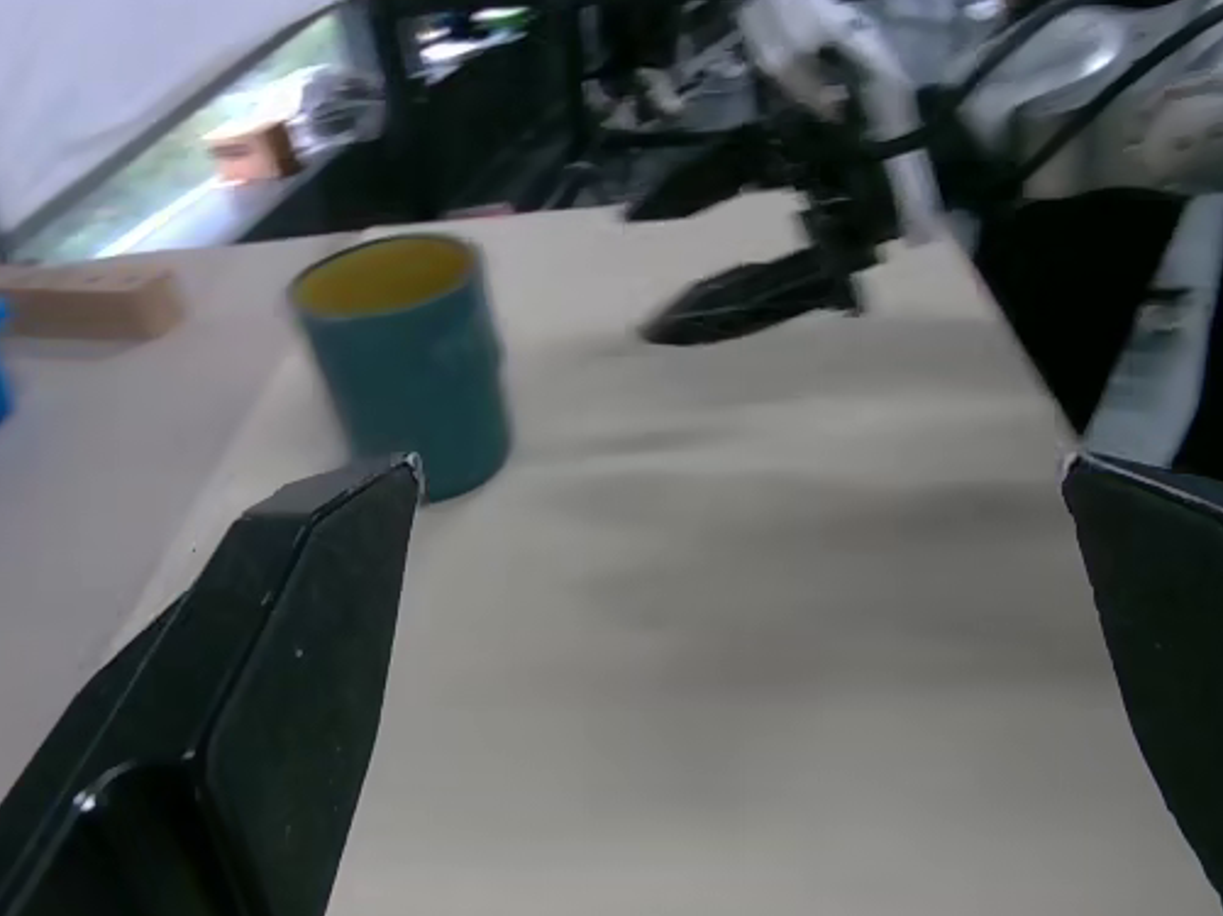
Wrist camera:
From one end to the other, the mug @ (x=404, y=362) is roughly 11.3 centimeters.
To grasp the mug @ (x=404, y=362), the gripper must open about 7.3 centimeters.
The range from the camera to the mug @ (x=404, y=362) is 37.3 centimeters.
